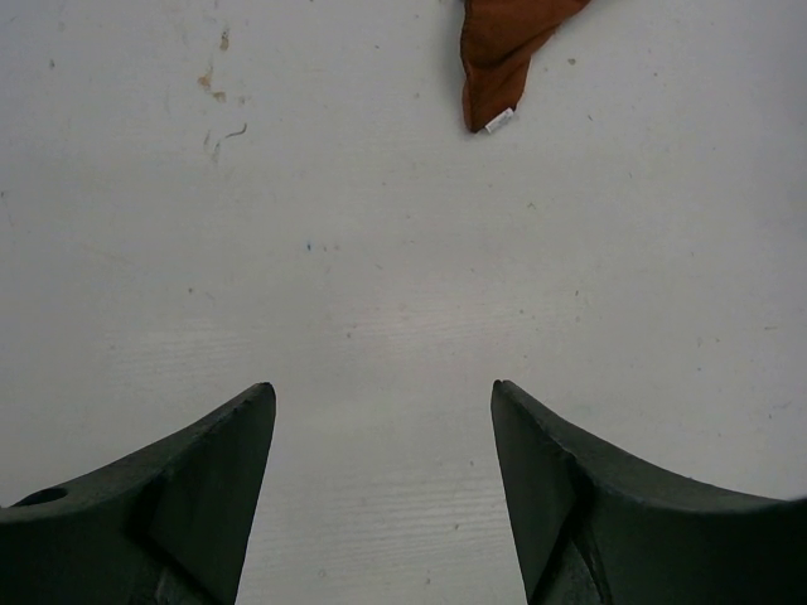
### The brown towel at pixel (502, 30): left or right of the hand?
right

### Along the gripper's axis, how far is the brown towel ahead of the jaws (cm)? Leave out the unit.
28.4

